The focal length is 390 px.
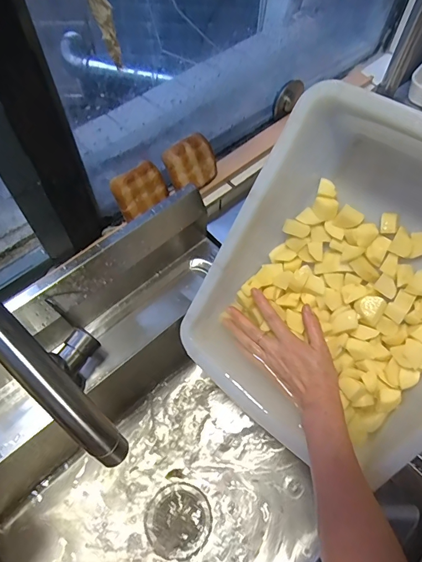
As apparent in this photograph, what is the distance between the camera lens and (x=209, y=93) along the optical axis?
91.4 centimetres

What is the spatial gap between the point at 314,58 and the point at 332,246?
0.796 meters

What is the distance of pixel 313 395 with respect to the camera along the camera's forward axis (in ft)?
1.557

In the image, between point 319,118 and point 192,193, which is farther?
point 192,193

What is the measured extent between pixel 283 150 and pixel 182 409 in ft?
1.766

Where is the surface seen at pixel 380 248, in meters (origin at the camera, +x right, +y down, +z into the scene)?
(0.212, -0.041, 0.492)

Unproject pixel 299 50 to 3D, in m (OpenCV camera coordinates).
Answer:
(0.244, -0.633, 1.079)

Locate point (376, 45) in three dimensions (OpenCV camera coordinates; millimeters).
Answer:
(385, -549, 916)

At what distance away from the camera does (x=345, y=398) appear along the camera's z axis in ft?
1.640

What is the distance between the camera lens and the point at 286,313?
0.533 metres

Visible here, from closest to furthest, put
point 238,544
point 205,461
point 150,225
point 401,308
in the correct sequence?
point 401,308
point 150,225
point 238,544
point 205,461

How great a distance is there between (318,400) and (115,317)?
33.0 cm

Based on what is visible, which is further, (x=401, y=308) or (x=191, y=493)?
(x=191, y=493)

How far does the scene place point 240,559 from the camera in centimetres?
64.4

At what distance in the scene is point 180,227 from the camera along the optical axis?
61.7cm

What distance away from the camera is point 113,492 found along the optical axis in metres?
0.685

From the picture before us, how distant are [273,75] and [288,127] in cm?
69.8

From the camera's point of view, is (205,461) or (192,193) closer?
(192,193)

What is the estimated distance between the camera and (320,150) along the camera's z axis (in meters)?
0.479

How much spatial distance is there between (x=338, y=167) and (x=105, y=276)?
1.140 feet

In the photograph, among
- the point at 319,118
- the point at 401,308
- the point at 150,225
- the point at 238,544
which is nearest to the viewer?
the point at 319,118

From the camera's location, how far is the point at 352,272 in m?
0.512

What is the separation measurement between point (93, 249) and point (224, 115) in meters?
0.535
